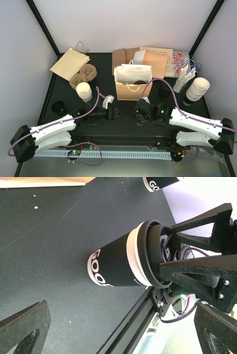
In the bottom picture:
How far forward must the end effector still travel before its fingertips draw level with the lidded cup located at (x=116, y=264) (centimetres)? 11.0 cm.
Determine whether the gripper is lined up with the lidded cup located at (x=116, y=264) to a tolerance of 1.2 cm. No.
